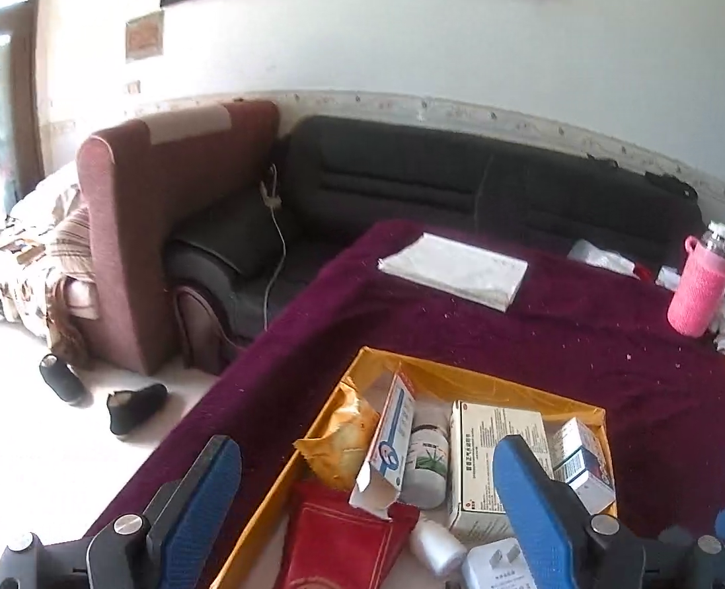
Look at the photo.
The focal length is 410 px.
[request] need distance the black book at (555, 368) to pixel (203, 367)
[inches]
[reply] not in this picture
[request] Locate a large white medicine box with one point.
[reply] (476, 463)
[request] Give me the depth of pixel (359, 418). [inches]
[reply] approximately 10.5in
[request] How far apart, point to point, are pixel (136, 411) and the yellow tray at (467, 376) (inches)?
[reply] approximately 47.2in
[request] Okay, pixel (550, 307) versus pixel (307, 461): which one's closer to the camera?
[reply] pixel (307, 461)
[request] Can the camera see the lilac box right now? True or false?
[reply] false
